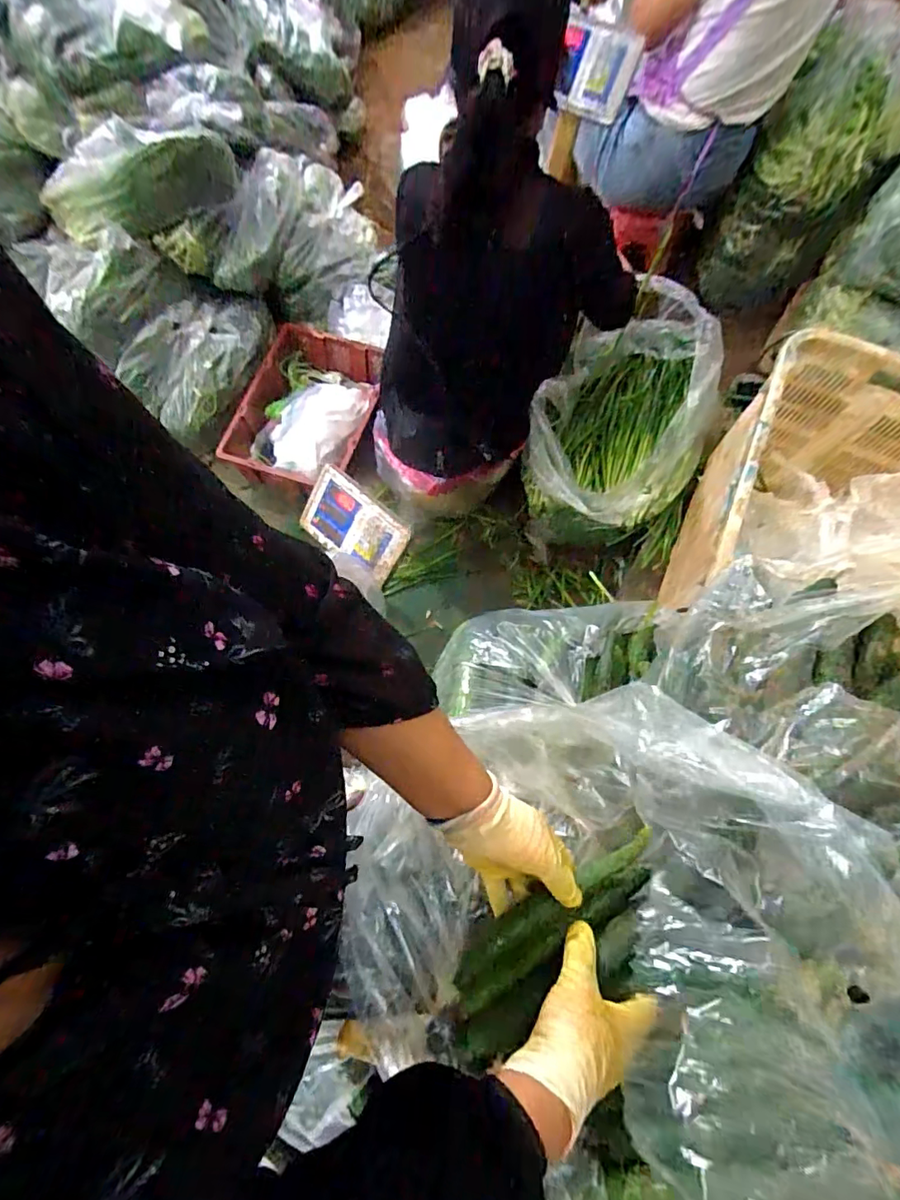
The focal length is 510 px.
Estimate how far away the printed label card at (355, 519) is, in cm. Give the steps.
Opposite edges: (309, 496), (395, 566)
Physical size ≈ 22.8 cm
Apparent size = √((395 - 309)² + (566 - 496)²) = 111 px
Depth = focal length · physical size / apparent size = 510 · 22.8 / 111 = 104.8 cm
